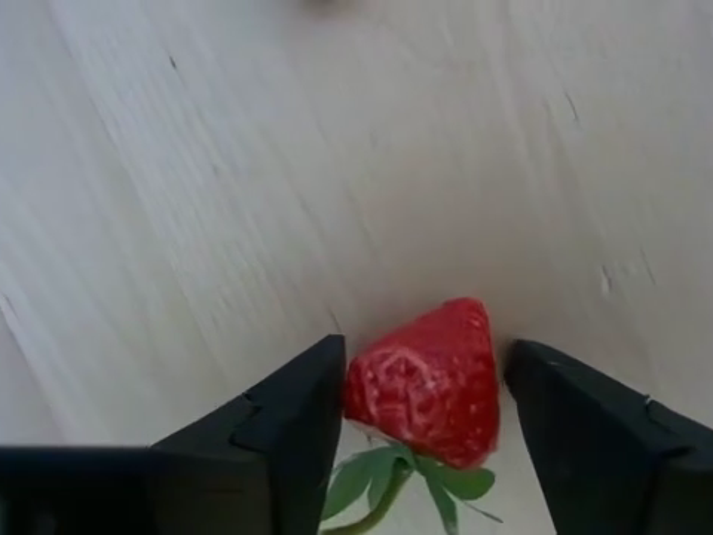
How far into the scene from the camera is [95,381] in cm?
12.7

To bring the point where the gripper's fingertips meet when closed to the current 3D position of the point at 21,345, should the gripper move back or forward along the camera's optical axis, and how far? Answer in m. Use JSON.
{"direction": "forward", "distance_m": 0.021}

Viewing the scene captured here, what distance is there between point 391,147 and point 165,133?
0.05m

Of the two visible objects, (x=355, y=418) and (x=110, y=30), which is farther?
(x=110, y=30)

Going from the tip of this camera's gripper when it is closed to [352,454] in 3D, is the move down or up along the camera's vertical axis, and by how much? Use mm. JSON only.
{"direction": "down", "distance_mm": 24}

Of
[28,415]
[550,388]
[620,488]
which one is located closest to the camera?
[620,488]

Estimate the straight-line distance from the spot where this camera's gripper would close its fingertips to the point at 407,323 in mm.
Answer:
10

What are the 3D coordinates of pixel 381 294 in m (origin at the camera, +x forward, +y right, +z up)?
(0.112, 0.006, -0.006)

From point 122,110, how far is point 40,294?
0.05m

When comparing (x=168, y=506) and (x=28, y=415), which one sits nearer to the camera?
(x=168, y=506)

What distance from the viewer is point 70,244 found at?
4.90 inches

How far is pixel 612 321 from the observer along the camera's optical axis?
0.340 ft

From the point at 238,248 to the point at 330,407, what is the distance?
0.05 metres

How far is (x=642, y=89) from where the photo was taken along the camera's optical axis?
0.10 meters

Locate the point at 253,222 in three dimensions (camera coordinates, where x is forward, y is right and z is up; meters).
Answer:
(0.116, -0.024, 0.011)

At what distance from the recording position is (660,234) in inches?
3.94

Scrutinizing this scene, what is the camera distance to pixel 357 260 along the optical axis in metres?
0.11

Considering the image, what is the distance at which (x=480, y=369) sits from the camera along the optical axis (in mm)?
92

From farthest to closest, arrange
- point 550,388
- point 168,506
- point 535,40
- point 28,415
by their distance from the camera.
point 28,415, point 535,40, point 550,388, point 168,506

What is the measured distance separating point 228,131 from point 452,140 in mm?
52

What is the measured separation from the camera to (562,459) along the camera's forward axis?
78 mm

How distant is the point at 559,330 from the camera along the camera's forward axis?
106mm

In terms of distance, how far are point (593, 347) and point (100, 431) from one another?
0.409ft

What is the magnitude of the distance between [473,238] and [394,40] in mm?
47

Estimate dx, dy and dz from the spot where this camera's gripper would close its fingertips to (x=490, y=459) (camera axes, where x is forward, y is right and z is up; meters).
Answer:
(0.002, 0.014, -0.025)

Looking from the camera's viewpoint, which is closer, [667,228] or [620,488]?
[620,488]

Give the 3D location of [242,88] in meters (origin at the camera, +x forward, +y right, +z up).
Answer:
(0.113, -0.026, 0.041)
